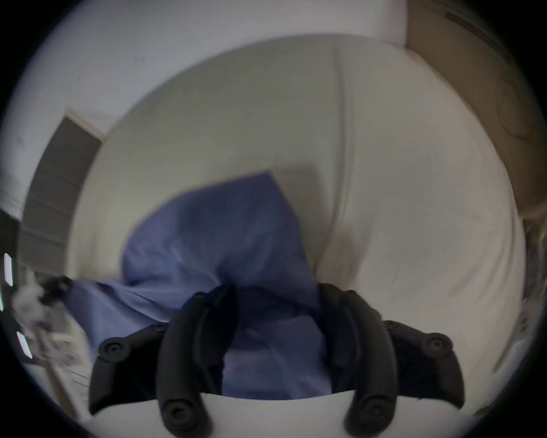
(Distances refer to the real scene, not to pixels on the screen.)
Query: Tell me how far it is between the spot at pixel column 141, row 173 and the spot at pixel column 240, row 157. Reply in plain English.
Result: About 18 centimeters.
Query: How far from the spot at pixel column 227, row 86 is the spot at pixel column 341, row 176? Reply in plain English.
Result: 23 centimeters or so.
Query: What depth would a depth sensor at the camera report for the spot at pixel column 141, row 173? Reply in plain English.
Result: Somewhere near 19 centimeters.
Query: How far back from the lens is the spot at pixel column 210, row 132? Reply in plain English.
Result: Estimated at 17 centimeters.
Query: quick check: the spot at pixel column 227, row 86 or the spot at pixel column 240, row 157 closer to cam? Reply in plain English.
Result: The spot at pixel column 240, row 157 is closer to the camera.
